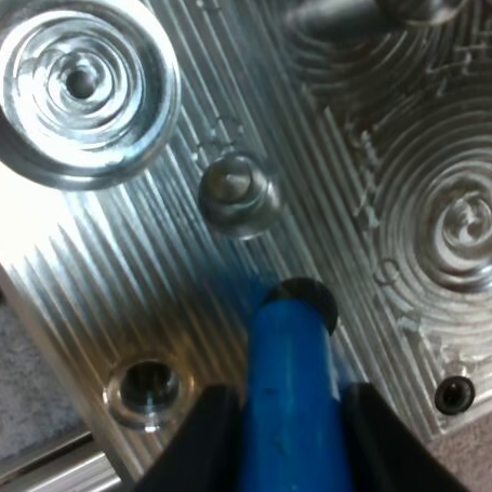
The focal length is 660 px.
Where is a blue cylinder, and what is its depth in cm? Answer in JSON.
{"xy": [294, 451], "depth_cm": 8.9}
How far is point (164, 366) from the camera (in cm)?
14.5
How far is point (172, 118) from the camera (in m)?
0.132
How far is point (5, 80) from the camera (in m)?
0.128
